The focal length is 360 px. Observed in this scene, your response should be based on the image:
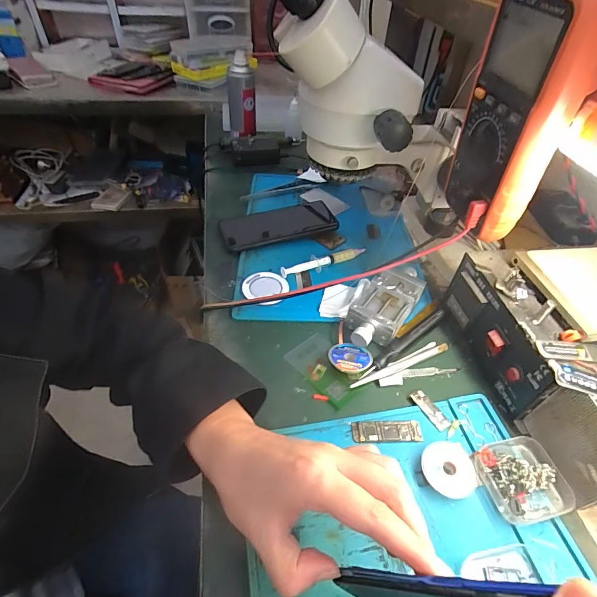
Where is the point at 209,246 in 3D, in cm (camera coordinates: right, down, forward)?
(-12.9, -7.5, 53.8)

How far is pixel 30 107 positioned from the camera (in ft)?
2.671

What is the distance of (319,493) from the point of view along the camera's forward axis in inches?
8.03

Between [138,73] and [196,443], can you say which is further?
[138,73]

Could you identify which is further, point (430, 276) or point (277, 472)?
point (430, 276)

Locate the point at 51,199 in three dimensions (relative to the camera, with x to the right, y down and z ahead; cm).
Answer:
(-65.1, -26.1, 98.7)

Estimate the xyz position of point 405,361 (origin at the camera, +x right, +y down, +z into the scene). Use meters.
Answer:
(0.117, 0.069, 0.389)

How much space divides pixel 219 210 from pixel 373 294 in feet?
0.951

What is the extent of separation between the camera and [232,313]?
429 mm

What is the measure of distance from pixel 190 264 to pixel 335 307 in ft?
3.299

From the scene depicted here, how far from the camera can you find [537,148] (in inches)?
10.61

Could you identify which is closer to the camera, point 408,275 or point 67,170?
point 408,275

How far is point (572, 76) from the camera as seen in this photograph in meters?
0.227

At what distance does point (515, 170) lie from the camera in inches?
10.99

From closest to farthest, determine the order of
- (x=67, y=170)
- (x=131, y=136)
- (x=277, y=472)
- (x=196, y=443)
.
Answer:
(x=277, y=472) → (x=196, y=443) → (x=67, y=170) → (x=131, y=136)

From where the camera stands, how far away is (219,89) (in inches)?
35.83

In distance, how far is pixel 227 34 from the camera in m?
1.020

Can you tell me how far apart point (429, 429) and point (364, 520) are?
167mm

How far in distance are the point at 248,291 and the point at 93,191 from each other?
31.72 inches

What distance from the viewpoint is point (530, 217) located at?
0.557 m

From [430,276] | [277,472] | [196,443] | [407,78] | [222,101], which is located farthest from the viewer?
[222,101]

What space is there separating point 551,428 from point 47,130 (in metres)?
1.379
